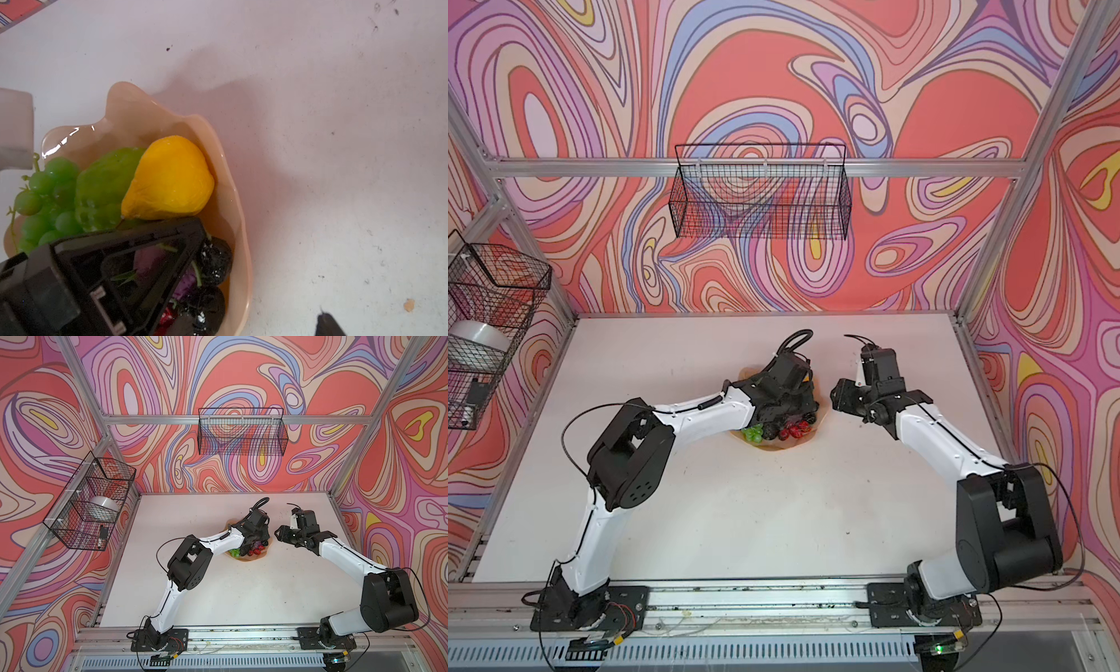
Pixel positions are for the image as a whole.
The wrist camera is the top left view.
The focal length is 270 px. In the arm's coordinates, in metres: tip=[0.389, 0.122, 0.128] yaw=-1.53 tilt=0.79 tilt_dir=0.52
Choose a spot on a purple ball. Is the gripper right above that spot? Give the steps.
Purple ball: pixel (184, 285)
Going straight down, the gripper lands at: (318, 281)
Gap right in the image ≈ -0.077 m
Gap up in the image ≈ 0.001 m
Image right, in the arm's axes = (cos(yaw), sin(yaw)) = (cos(-1.53), sin(-1.53)) = (0.041, -0.999)
Image up, in the arm's axes = (-sin(yaw), cos(yaw)) = (0.999, 0.041)
Move = gap right * image right + gap up * image up = -0.077 * (0.041, -0.999) + 0.001 * (0.999, 0.041) = (-0.002, 0.077) m
New position = tip + move = (0.389, 0.122) + (-0.002, 0.077) = (0.387, 0.199) m
Length of the move = sqrt((-0.002)^2 + 0.077^2) = 0.077 m
Lined up (within 0.02 m)? 0.077 >= 0.02, so no
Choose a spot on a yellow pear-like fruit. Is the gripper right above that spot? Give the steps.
Yellow pear-like fruit: pixel (171, 177)
Going straight down, the gripper lands at: (318, 281)
Gap right in the image ≈ -0.070 m
Gap up in the image ≈ 0.064 m
Image right, in the arm's axes = (cos(yaw), sin(yaw)) = (cos(-1.53), sin(-1.53)) = (0.041, -0.999)
Image up, in the arm's axes = (-sin(yaw), cos(yaw)) = (0.999, 0.041)
Move = gap right * image right + gap up * image up = -0.070 * (0.041, -0.999) + 0.064 * (0.999, 0.041) = (0.061, 0.073) m
New position = tip + move = (0.389, 0.122) + (0.061, 0.073) = (0.450, 0.195) m
Length of the move = sqrt(0.061^2 + 0.073^2) = 0.095 m
Lined up (within 0.02 m)? 0.095 >= 0.02, so no
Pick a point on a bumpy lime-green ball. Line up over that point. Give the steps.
Bumpy lime-green ball: pixel (101, 190)
Going straight down, the gripper lands at: (318, 281)
Gap right in the image ≈ -0.136 m
Gap up in the image ≈ 0.063 m
Image right, in the arm's axes = (cos(yaw), sin(yaw)) = (cos(-1.53), sin(-1.53)) = (0.041, -0.999)
Image up, in the arm's axes = (-sin(yaw), cos(yaw)) = (0.999, 0.041)
Move = gap right * image right + gap up * image up = -0.136 * (0.041, -0.999) + 0.063 * (0.999, 0.041) = (0.057, 0.138) m
New position = tip + move = (0.389, 0.122) + (0.057, 0.138) = (0.446, 0.260) m
Length of the move = sqrt(0.057^2 + 0.138^2) = 0.149 m
Already lined up (within 0.02 m)? 0.149 >= 0.02, so no
